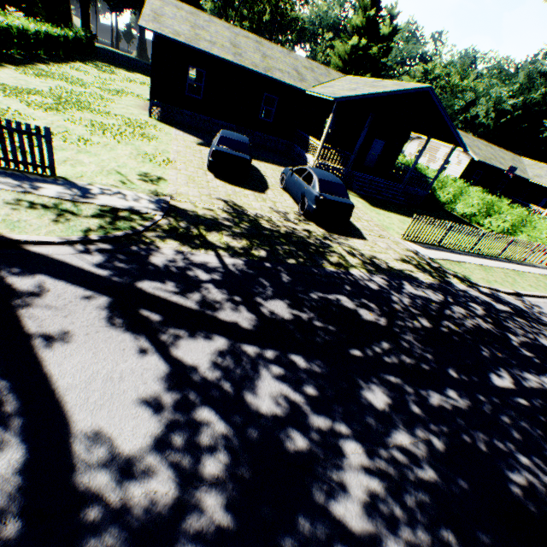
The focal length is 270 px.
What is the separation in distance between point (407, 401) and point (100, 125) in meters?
16.5

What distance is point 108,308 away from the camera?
4621 millimetres

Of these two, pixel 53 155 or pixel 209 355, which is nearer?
pixel 209 355

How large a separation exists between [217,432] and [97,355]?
6.64 feet

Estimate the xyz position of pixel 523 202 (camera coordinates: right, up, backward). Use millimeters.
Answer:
(31250, 8921, -34188)

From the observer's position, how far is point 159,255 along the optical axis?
6238mm

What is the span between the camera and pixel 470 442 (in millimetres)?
4645

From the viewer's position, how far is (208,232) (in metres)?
7.70

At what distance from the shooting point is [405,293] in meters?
8.38

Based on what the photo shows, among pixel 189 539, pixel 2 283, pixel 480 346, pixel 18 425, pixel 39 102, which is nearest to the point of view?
pixel 189 539

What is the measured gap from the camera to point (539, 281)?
13805 millimetres

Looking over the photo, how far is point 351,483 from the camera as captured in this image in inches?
140

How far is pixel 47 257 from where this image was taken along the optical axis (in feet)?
16.9

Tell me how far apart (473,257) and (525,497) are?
12164 mm

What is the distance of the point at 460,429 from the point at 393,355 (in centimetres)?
160

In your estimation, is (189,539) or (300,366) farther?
(300,366)

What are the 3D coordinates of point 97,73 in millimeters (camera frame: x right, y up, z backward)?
(-17600, 19998, -27406)

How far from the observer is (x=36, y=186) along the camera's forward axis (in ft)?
22.6

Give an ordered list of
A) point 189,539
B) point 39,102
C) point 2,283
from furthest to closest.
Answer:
1. point 39,102
2. point 2,283
3. point 189,539

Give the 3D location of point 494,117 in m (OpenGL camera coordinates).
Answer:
(37.99, 26.82, -47.03)

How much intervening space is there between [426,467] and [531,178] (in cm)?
4407

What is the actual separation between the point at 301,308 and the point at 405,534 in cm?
388

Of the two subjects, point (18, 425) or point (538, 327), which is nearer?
point (18, 425)
